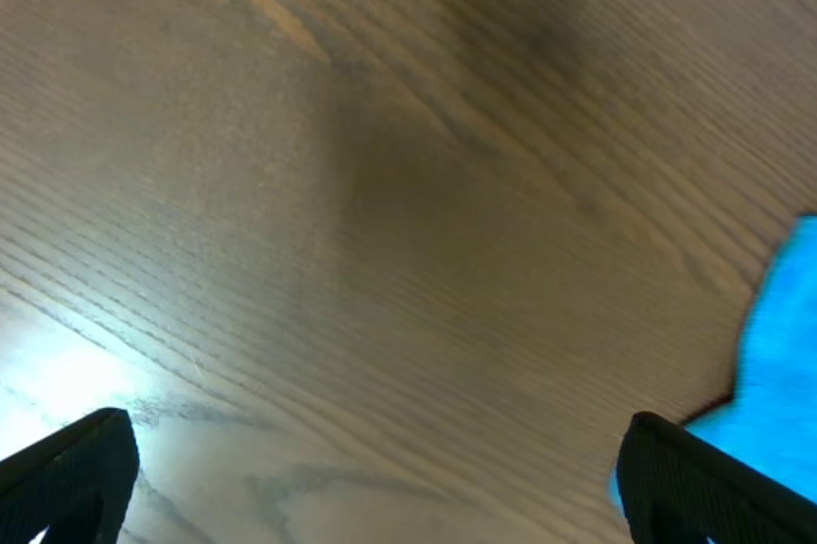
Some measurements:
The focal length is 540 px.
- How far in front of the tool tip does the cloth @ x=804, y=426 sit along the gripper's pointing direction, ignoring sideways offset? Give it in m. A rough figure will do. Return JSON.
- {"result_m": 0.19}
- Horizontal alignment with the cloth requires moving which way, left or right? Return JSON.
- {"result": "right"}
